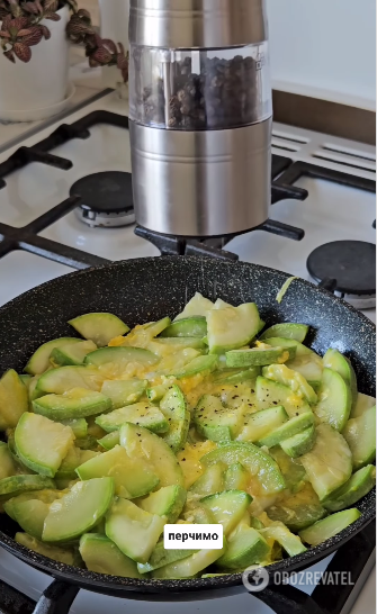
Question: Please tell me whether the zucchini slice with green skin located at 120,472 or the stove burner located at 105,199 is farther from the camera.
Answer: stove burner

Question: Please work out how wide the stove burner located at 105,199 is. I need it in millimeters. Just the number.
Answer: 50

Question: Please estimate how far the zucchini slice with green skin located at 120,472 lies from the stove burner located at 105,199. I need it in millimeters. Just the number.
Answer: 317

